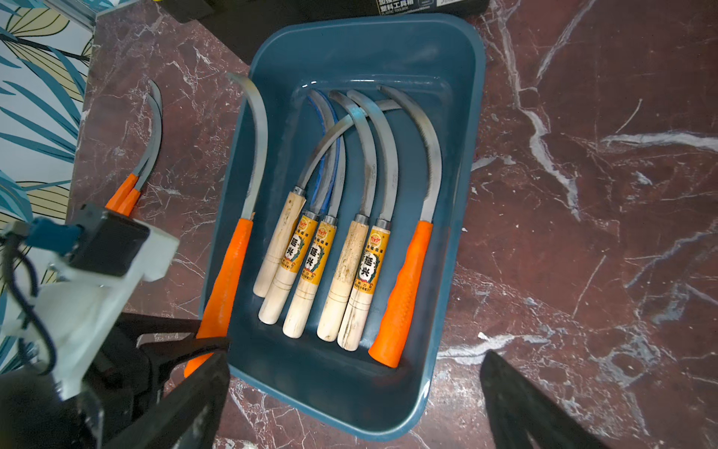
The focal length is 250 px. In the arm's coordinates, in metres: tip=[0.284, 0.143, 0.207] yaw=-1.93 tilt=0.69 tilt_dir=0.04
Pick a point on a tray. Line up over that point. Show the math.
Tray: pixel (471, 117)
Where the gripper would land: (406, 303)
Error right in the image: about 0.064 m
Error up in the image: about 0.149 m
Image right, in the arm's axes = (cos(yaw), sin(yaw)) = (cos(-1.93), sin(-1.93)) = (-0.352, -0.936)
Image up, in the arm's axes = (-sin(yaw), cos(yaw)) = (0.936, -0.352)
Move = error right * image right + error up * image up = 0.064 * (-0.352, -0.936) + 0.149 * (0.936, -0.352) = (0.117, -0.112) m
Target = tip + move = (0.284, 0.143) + (0.117, -0.112) = (0.401, 0.031) m
Distance to move = sqrt(0.117^2 + (-0.112)^2) = 0.162 m
Lined up to begin with (within 0.02 m)? 0.162 >= 0.02, so no
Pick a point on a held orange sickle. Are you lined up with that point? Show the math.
Held orange sickle: pixel (229, 272)
Where the gripper would land: (406, 303)
Error right in the image: about -0.150 m
Error up in the image: about 0.028 m
Image right, in the arm's axes = (cos(yaw), sin(yaw)) = (cos(-1.93), sin(-1.93)) = (-0.352, -0.936)
Image up, in the arm's axes = (-sin(yaw), cos(yaw)) = (0.936, -0.352)
Move = error right * image right + error up * image up = -0.150 * (-0.352, -0.936) + 0.028 * (0.936, -0.352) = (0.079, 0.131) m
Target = tip + move = (0.284, 0.143) + (0.079, 0.131) = (0.363, 0.274) m
Distance to move = sqrt(0.079^2 + 0.131^2) = 0.153 m
Lined up (within 0.02 m)? 0.153 >= 0.02, so no
